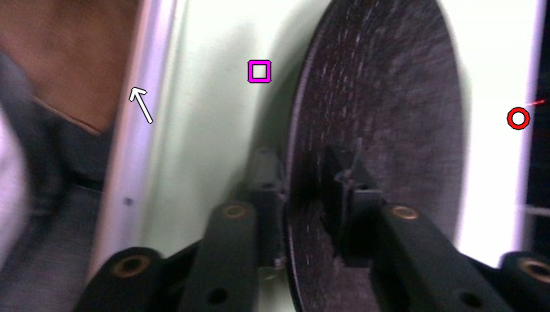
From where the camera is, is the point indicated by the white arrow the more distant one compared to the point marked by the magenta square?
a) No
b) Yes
a
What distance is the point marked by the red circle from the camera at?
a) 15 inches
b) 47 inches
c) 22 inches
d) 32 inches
a
